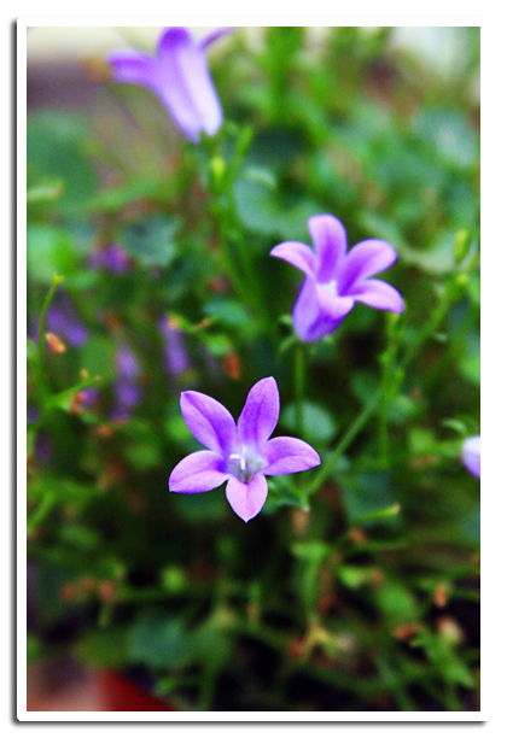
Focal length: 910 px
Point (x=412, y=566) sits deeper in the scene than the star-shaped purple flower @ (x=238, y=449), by 85 mm.
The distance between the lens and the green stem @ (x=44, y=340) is 189 mm.
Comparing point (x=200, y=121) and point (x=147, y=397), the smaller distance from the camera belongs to point (x=200, y=121).
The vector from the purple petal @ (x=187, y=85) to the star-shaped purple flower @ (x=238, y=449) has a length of 91 mm.
